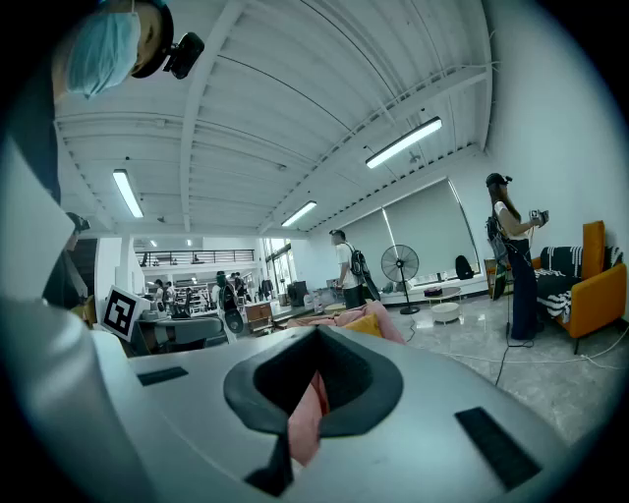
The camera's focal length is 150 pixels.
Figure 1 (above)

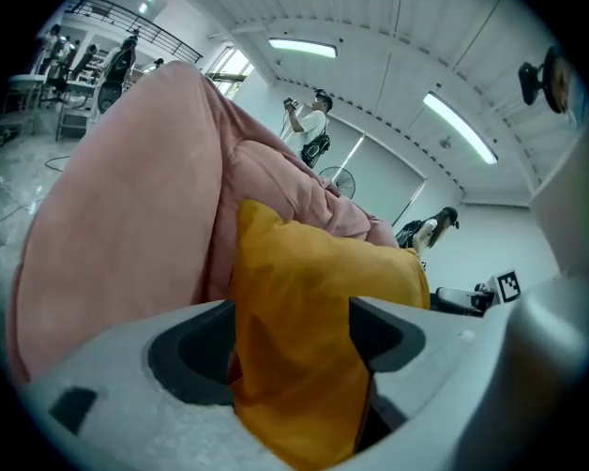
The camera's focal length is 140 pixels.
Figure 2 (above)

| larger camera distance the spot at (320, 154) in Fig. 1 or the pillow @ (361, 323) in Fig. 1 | The spot at (320, 154) in Fig. 1. |
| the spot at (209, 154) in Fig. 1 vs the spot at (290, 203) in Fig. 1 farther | The spot at (290, 203) in Fig. 1. |
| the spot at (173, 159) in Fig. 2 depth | 9 centimeters. |
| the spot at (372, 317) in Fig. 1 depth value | 75 centimeters. |
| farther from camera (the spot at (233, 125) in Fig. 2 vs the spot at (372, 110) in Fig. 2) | The spot at (372, 110) in Fig. 2. |
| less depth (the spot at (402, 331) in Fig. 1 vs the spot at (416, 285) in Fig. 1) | The spot at (402, 331) in Fig. 1. |
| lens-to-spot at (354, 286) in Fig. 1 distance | 221 centimeters. |
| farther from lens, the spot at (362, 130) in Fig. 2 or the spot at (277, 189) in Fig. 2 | The spot at (362, 130) in Fig. 2. |
